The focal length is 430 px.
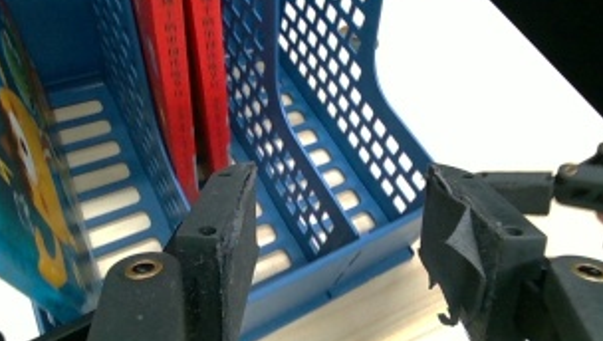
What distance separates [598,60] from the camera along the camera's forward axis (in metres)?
1.140

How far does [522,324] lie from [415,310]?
10.67 inches

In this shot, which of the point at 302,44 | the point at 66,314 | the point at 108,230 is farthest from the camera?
the point at 302,44

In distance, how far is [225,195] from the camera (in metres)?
0.090

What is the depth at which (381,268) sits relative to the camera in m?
0.337

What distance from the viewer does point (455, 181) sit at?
9.7cm

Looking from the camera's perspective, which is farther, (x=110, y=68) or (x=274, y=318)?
(x=110, y=68)

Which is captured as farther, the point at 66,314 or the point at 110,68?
the point at 110,68

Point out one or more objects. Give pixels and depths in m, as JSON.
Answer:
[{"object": "red spines", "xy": [177, 48], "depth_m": 0.173}]

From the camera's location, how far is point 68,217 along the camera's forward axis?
0.807 ft

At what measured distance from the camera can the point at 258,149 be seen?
0.350m

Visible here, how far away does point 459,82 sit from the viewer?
19.45 inches

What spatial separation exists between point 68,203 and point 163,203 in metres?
0.066

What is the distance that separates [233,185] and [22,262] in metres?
0.095

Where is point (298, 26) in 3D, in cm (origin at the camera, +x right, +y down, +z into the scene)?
(-0.3, -13.1, 39.5)

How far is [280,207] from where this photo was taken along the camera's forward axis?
0.341 metres

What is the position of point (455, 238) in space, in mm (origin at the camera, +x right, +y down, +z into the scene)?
(32, 14, 88)

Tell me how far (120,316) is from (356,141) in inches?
13.18
